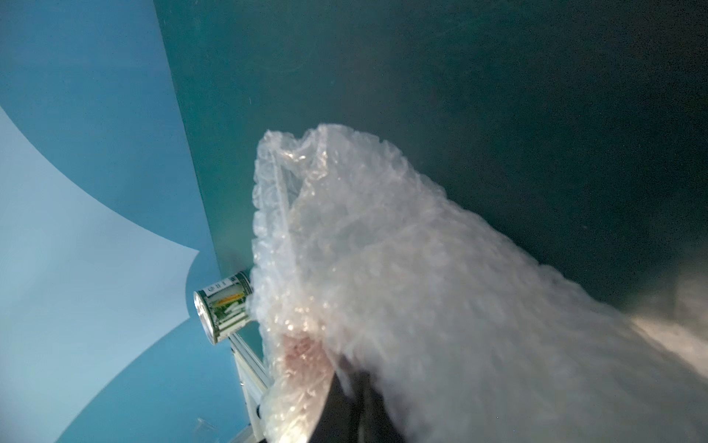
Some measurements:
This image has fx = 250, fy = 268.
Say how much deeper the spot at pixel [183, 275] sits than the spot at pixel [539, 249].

0.429 metres

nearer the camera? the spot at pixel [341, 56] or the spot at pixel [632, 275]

the spot at pixel [632, 275]

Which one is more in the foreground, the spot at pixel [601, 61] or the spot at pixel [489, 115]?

the spot at pixel [601, 61]

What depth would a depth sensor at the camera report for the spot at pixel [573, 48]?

0.081 metres

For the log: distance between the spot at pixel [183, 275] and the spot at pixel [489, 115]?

0.622 metres

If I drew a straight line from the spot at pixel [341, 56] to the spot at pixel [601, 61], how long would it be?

0.116 metres

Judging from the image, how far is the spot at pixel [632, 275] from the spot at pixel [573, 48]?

0.073 metres

